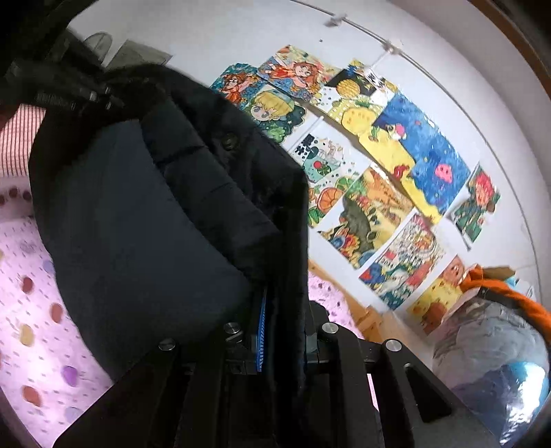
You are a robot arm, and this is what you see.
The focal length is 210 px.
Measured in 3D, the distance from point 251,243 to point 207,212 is 3.1 cm.
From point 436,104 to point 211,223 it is 109.3 cm.
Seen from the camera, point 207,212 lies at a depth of 11.6 cm.
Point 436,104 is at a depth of 63.1 cm.
